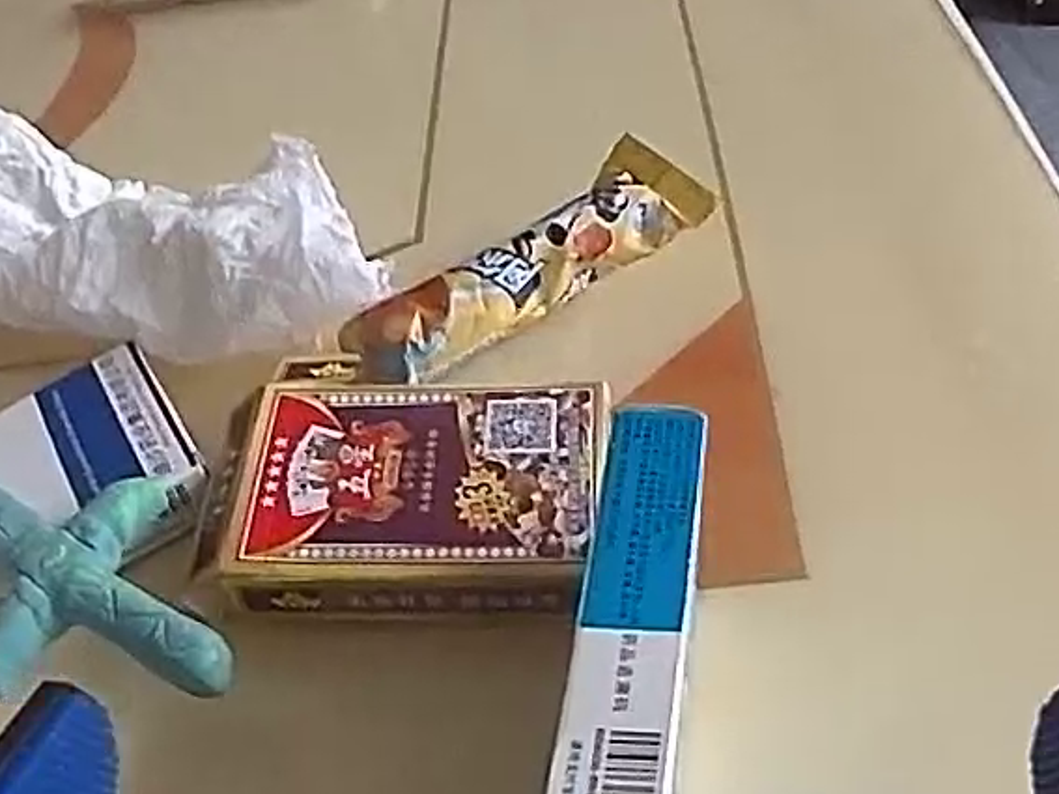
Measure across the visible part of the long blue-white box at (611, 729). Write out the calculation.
Physical size ≈ 2.0 cm
Endpoints: (558, 724), (679, 737)
Size in the image = √((679 - 558)² + (737 - 724)²) = 122 px
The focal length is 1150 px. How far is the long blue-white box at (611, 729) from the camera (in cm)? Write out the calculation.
Distance = focal length × physical size / size in the image = 1150 × 2.0 / 122 = 18.9 cm
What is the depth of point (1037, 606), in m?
0.256
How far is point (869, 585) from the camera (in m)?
0.267
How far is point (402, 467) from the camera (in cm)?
27.7
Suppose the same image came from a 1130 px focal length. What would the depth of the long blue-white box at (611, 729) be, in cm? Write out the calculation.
Distance = focal length × physical size / size in the image = 1130 × 2.0 / 122 = 18.5 cm
